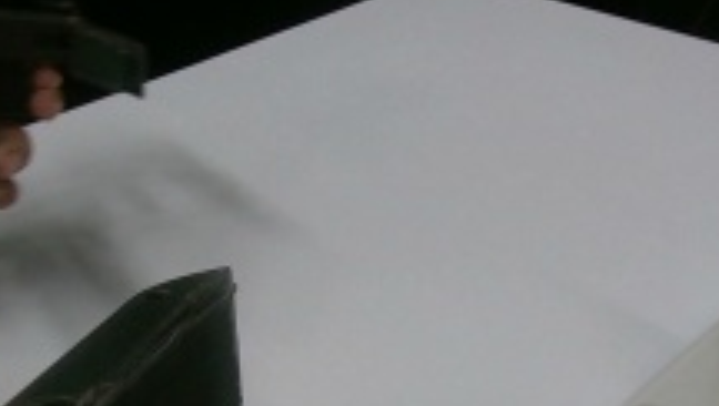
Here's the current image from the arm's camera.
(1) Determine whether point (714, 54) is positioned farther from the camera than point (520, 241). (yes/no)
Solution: yes
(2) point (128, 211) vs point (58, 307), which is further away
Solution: point (128, 211)
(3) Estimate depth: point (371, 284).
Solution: 35.3 cm
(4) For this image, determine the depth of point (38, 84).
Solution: 36.6 cm
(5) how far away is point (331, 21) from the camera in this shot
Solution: 67.3 cm
